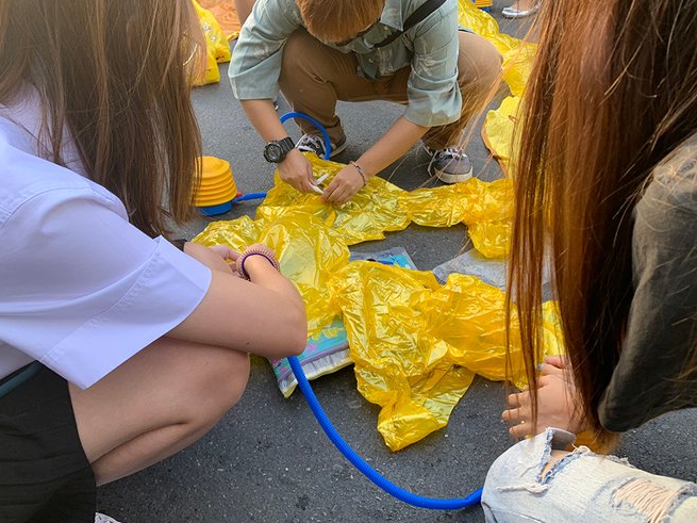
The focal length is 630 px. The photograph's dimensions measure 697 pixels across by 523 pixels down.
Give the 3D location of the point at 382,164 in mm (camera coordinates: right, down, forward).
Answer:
(87, -247, 1598)

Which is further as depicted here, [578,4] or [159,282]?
[159,282]

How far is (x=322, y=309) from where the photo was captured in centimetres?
128

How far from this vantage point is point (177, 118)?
0.90 meters

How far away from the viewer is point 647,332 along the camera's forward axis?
516 millimetres

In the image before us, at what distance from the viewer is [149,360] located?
2.91 feet

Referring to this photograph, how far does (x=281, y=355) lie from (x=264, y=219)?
63 cm

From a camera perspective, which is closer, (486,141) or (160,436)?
(160,436)

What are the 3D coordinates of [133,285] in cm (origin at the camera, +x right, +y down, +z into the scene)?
(-25, 3, 75)

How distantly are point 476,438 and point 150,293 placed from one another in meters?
0.66

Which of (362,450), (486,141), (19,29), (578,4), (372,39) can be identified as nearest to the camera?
(578,4)

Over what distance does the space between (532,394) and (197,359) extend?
468mm

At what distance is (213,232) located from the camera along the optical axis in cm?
150

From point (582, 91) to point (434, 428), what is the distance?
0.74 metres

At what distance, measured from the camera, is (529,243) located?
0.66m

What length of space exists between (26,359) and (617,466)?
0.82 metres

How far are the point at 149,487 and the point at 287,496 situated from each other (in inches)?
9.4

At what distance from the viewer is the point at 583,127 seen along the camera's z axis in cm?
54

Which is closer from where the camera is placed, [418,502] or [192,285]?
[192,285]

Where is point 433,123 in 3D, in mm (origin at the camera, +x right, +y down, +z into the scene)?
(215, -350, 1579)

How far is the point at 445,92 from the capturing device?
5.06 ft

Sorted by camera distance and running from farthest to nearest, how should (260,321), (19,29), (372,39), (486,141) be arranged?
(486,141), (372,39), (260,321), (19,29)

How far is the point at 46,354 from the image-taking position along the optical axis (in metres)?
0.73
